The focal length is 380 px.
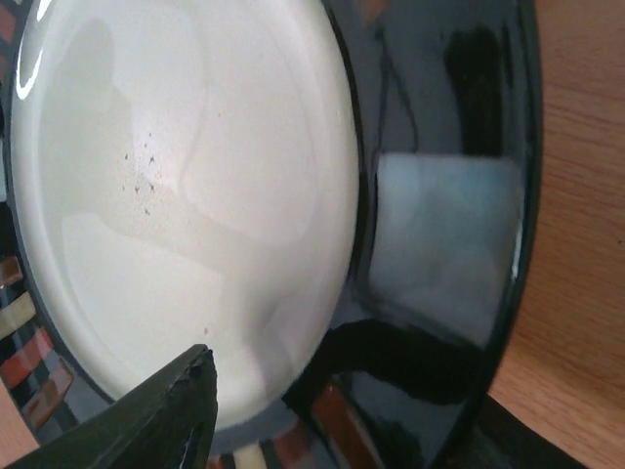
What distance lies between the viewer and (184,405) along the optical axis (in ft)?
0.26

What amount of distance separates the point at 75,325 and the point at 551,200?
0.587 feet

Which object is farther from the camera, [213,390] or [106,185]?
[106,185]

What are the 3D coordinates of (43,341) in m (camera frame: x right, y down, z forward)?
(-0.110, 0.045, 0.155)

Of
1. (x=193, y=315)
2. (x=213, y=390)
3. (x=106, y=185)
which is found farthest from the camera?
(x=106, y=185)

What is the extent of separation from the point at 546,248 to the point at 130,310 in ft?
0.48

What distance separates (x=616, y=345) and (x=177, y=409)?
0.377 feet

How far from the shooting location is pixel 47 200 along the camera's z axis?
0.522ft

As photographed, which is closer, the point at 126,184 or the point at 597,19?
the point at 597,19

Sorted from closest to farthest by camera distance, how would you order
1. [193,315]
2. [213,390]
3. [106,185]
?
1. [213,390]
2. [193,315]
3. [106,185]

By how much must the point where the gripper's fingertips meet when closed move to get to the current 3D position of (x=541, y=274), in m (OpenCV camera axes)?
(0.069, -0.020, 0.020)

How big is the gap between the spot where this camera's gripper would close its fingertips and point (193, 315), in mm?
55

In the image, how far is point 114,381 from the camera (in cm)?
14.3

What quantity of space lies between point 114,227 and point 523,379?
0.15 m

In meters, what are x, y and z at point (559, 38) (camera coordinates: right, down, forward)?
(0.079, -0.062, 0.121)

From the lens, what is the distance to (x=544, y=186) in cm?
11.8

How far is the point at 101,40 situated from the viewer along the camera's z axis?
141mm

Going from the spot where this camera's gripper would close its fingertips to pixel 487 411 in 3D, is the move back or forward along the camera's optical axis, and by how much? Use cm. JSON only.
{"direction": "back", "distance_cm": 3.2}

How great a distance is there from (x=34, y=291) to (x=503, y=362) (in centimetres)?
18.2

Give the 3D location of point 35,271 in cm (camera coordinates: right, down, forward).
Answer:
(-11.8, 1.6, 16.1)

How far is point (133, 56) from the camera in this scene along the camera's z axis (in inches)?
5.36

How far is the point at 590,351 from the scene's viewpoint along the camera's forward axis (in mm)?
107

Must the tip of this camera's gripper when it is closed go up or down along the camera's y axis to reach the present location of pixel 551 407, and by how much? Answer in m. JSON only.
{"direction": "down", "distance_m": 0.019}

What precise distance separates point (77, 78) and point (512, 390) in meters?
0.19

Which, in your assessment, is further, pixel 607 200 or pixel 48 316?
pixel 48 316

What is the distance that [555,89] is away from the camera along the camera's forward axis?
12.0 cm

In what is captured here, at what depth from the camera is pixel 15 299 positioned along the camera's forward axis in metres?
0.16
